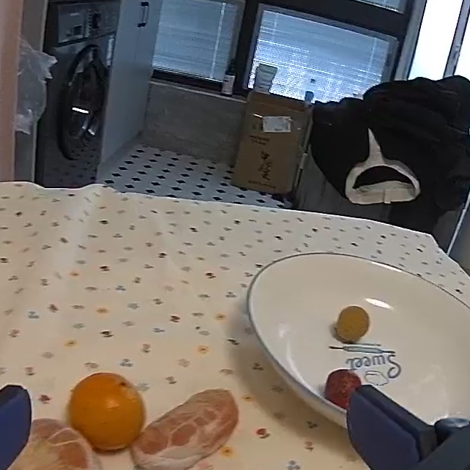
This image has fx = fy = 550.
Width of the orange fruit at (105,409) please. Around 41 mm.
Measure the yellow-brown round fruit at (353,321) to the orange fruit at (105,409), straight line. Around 210 mm.
